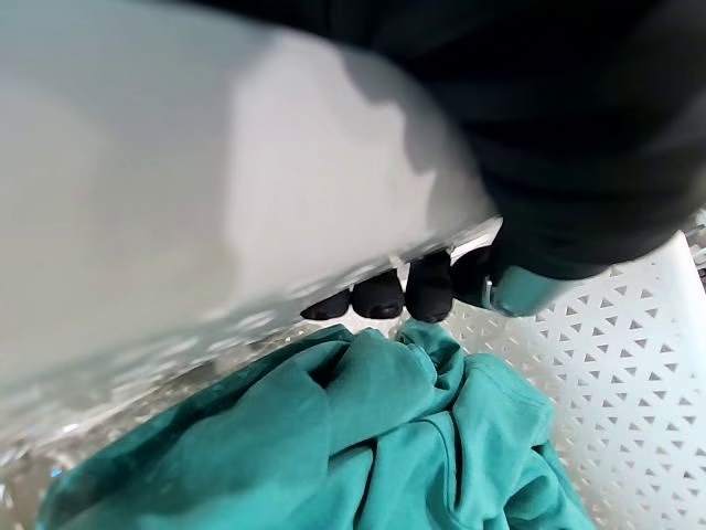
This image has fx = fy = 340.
Estimate the distance between the camera and point x=447, y=197. In millimetres, please.
Answer: 69 millimetres
How far is point x=502, y=159 from me, looking through this camera? In millimetres, please.
Answer: 59 millimetres
Point x=639, y=359 further away than point x=171, y=507?
Answer: yes
